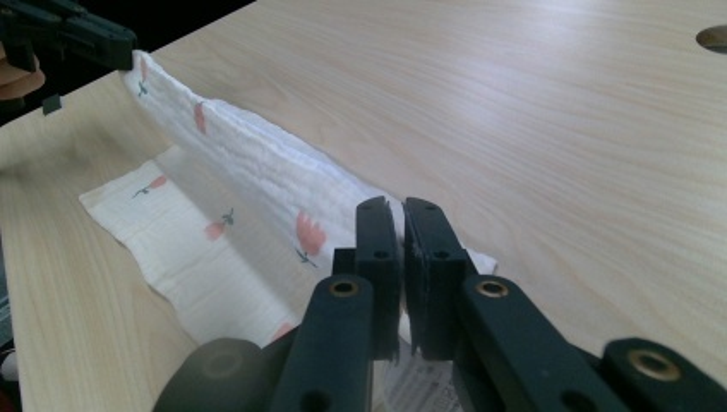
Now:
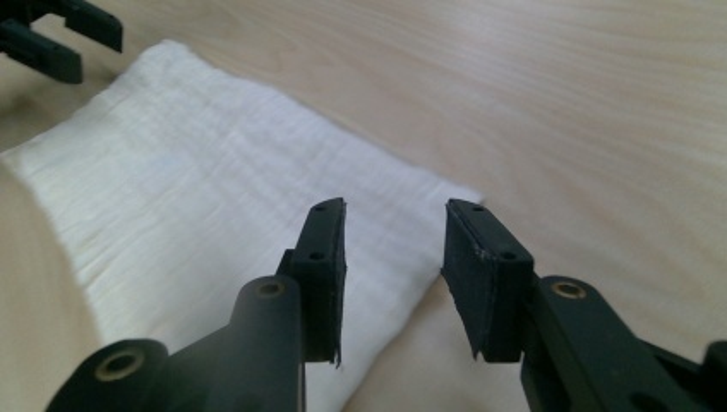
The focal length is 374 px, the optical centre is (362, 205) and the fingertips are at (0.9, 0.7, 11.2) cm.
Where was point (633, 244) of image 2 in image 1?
[607, 309]
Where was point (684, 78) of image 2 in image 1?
[648, 179]
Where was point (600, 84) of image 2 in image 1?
[584, 179]
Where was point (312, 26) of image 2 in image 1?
[350, 107]
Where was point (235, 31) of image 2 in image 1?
[284, 105]
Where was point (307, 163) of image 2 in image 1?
[346, 219]
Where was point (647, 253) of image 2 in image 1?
[617, 317]
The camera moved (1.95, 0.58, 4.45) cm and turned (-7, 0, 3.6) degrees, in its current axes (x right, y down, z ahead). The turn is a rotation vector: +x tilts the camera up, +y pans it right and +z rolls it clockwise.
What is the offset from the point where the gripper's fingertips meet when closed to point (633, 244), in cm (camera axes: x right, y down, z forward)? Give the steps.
In image 1: (607, 309)
Lens distortion: small
Without the rotation = (607, 309) rotated by (7, 0, -3.6) degrees = (606, 246)
Parallax in x = 606 - 633 = -27 px
Pixels from centre = 606 - 362 = 244 px
Depth = (focal length · move right - pixels from centre · move ahead) / parallax = (374 · 1.95 - 244 · 4.45) / (-27) = (729.3 - 1085.8) / (-27) = -356.5 / (-27) = 13.2 cm
Right of the camera = (x - centre x) · depth / focal length = (633 - 362) · 13.2 / 374 = 9.6 cm
Down from the camera = (y - centre y) · depth / focal length = (244 - 205) · 13.2 / 374 = 1.4 cm
From the fingertips = (right, down, depth) - fingertips = (9.6, 1.4, 13.2) - (0.9, 0.7, 11.2) = (8.7, 0.7, 2.0) cm
Would the fingertips close on that exact spot? no
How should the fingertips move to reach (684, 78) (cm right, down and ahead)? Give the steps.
In image 1: (648, 179)
Lens distortion: small
Without the rotation = (648, 179) rotated by (7, 0, -3.6) degrees = (650, 114)
Parallax in y = 114 - 78 = 36 px
Pixels from centre = 114 - 205 = -91 px
Depth = (focal length · move down - pixels from centre · move ahead) / parallax = (374 · 0.58 - (-91) · 4.45) / 36 = (216.92 - (-404.95)) / 36 = 621.87 / 36 = 17.3 cm
Right of the camera ≈ 15.1 cm
Down from the camera ≈ -6.0 cm
From the fingertips = (right, down, depth) - fingertips = (15.1, -6.0, 17.3) - (0.9, 0.7, 11.2) = (14.2, -6.7, 6.1) cm
Would the fingertips close on that exact spot? no
